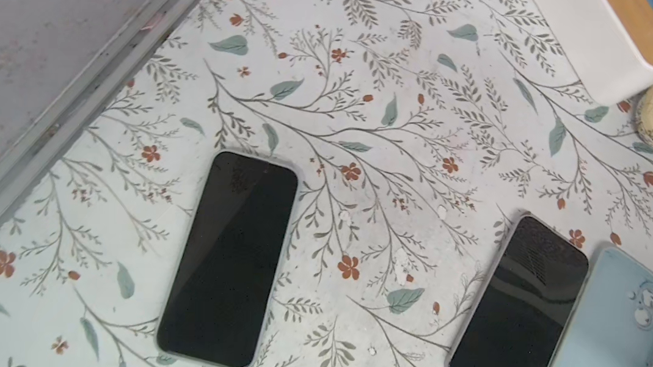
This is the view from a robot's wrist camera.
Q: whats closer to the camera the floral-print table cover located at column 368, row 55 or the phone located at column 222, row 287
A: The phone.
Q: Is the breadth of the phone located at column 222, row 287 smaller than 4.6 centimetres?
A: No.
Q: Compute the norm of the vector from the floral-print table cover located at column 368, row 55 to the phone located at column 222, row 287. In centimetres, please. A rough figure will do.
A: About 23 centimetres.
